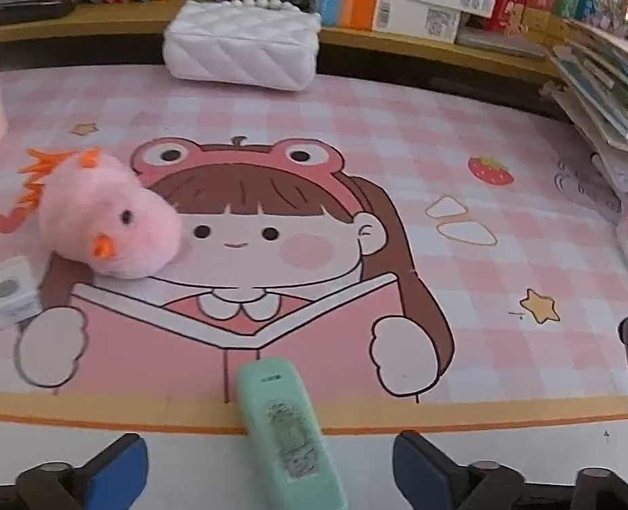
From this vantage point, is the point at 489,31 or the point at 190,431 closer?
the point at 190,431

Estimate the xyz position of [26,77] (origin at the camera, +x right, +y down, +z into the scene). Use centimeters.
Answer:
(-26.6, -17.8, 40.7)

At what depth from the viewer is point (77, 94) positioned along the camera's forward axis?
38.1 cm

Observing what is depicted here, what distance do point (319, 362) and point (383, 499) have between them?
0.066m

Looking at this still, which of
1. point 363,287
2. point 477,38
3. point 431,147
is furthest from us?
point 477,38

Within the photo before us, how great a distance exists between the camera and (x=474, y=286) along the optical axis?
0.269 m

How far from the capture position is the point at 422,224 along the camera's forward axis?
30.2cm

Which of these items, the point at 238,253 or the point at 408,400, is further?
the point at 238,253

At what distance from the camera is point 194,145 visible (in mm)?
334

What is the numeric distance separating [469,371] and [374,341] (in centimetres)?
4.7

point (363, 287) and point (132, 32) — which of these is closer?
point (363, 287)

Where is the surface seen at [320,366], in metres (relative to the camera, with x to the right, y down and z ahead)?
(0.003, 0.048, 0.215)

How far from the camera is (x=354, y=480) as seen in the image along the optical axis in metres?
0.178

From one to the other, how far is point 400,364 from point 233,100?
0.861ft

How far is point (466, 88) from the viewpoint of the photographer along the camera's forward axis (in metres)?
0.490

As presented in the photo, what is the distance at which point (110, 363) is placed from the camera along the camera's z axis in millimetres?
199

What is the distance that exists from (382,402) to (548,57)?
47.3cm

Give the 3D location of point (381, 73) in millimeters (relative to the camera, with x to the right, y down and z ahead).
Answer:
(68, -180, 478)

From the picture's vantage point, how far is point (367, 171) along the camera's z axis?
1.108 feet

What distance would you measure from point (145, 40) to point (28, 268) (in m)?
0.329

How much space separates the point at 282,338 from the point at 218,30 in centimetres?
26.6

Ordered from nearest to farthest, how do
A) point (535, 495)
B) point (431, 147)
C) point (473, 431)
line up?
point (535, 495) → point (473, 431) → point (431, 147)

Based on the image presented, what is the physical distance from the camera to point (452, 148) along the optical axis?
385mm
